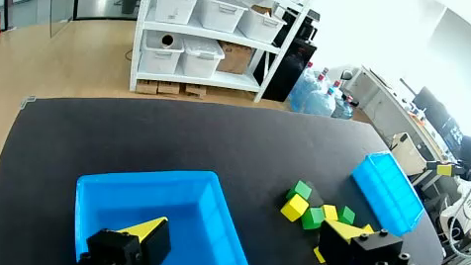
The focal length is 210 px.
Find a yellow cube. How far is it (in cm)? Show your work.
Pixel: (295, 208)
Edge pixels: (286, 217), (304, 198)
Apparent size = √((304 − 286)² + (217 − 198)²) = 26 px
Real size ≈ 4.3 cm
Depth = focal length × real size / apparent size = 210 × 4.3 / 26 = 34.7 cm
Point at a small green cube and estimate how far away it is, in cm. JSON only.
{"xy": [347, 216], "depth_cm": 35.1}
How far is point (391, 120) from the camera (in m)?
2.561
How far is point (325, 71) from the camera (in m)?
2.112
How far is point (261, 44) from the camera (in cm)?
143.7
